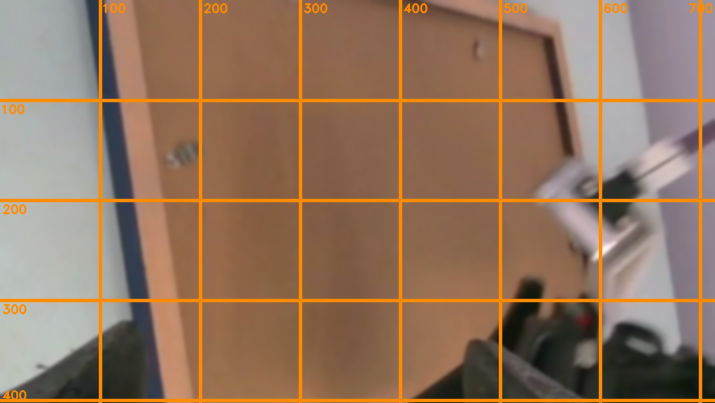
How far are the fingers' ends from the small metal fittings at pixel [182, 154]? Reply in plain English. About 22.3 cm.
